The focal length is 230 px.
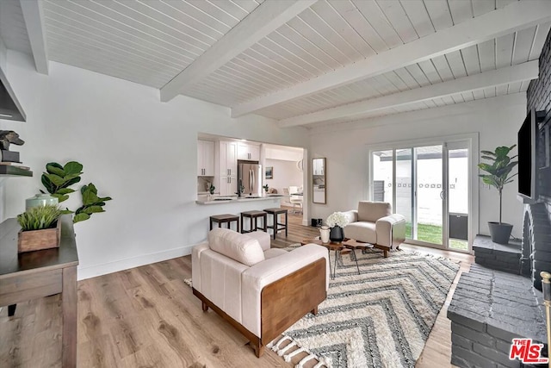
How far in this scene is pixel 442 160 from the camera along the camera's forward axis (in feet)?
14.1

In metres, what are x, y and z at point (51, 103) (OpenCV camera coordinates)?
(-2.70, -0.96, 2.73)

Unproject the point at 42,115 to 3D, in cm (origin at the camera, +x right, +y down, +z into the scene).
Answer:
(-276, -81, 268)

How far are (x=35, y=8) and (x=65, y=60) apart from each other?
1285 millimetres

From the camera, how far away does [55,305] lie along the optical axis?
92.0 inches

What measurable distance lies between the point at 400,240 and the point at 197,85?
14.1 ft

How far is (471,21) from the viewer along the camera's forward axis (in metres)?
1.96

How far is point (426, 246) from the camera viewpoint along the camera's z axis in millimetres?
4410

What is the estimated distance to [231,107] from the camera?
173 inches

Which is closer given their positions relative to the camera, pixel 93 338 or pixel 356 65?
pixel 93 338

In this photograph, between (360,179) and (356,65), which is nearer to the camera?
(356,65)

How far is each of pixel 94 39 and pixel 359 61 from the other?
2.83 metres

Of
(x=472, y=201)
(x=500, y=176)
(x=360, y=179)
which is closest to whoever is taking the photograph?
(x=500, y=176)

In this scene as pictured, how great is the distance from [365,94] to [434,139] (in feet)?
5.77

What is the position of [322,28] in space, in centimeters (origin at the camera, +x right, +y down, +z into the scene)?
(44, -144, 210)

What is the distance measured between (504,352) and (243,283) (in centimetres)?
171

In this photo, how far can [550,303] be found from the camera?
3.71 ft

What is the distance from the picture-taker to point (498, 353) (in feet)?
4.73

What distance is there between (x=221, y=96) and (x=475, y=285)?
4.08 meters

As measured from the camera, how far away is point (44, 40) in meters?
2.06

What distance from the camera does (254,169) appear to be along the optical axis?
6.60 meters

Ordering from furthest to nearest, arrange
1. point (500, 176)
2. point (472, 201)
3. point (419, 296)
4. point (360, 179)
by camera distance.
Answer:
point (360, 179)
point (472, 201)
point (500, 176)
point (419, 296)

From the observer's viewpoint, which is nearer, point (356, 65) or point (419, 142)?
point (356, 65)
